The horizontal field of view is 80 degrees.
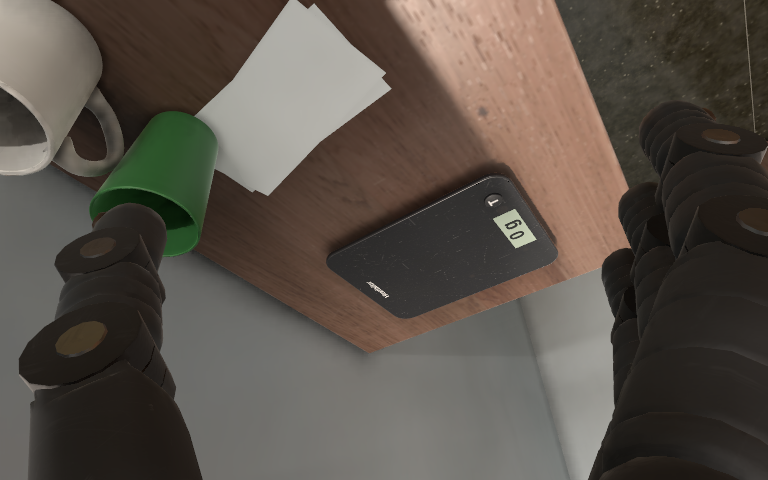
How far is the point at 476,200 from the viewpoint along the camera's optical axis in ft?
1.46

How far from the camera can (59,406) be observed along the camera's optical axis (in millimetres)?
75

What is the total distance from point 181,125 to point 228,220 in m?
0.13

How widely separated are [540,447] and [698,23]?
118.2 centimetres

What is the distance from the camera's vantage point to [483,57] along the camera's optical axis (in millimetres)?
353

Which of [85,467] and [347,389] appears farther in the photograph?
[347,389]

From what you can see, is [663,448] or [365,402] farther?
[365,402]

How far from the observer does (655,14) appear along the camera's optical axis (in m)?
1.16

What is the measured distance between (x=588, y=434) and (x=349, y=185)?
1.31 m

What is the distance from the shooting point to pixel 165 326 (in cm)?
44.6

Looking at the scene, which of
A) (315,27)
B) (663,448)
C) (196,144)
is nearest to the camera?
(663,448)

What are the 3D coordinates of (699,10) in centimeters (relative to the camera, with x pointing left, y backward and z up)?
(-79.4, -116.2, 57.7)

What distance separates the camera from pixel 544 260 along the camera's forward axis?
526mm

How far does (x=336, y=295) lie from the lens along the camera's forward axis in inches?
23.32

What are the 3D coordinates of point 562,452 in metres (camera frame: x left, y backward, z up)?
(-0.541, -1.401, -0.644)

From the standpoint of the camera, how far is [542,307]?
5.534ft

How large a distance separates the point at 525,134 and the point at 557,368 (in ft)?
4.35

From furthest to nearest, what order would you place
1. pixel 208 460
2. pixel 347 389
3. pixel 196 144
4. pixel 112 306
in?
pixel 347 389
pixel 208 460
pixel 196 144
pixel 112 306

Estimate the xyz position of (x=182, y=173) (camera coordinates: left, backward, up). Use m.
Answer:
(0.145, -0.332, 0.048)

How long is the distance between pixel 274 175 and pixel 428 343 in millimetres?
592

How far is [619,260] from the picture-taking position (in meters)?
0.14

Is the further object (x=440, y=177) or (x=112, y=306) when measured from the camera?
(x=440, y=177)

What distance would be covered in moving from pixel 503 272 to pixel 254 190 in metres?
0.29
